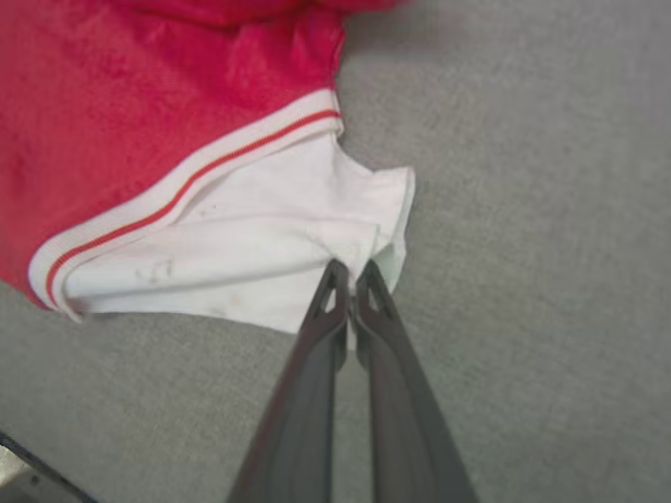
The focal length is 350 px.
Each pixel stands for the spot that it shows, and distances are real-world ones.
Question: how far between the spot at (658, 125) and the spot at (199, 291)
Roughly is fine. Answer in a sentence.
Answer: The estimated distance from the spot at (199, 291) to the spot at (658, 125) is 229 millimetres.

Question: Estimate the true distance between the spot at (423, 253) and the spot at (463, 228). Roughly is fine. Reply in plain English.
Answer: Straight-line distance, the spot at (423, 253) to the spot at (463, 228): 20 millimetres.

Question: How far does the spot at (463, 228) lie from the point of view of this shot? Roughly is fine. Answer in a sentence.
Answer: In this image, the depth of the spot at (463, 228) is roughly 143 millimetres.

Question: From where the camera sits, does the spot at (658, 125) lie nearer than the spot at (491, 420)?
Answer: No

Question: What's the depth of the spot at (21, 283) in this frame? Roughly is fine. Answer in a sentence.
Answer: Measured from the camera, the spot at (21, 283) is 142 millimetres away.

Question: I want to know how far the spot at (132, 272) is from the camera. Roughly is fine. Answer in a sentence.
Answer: Relative to the camera, the spot at (132, 272) sits at a depth of 134 millimetres.

